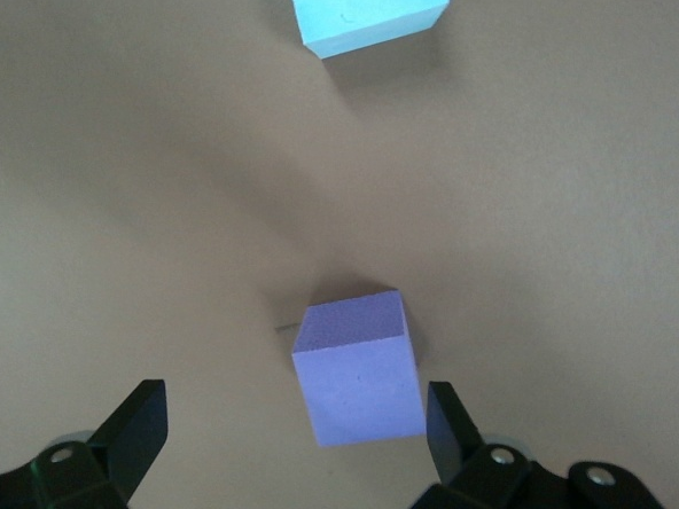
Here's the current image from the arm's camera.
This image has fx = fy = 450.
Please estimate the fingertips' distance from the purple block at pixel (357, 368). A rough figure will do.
0.06 m
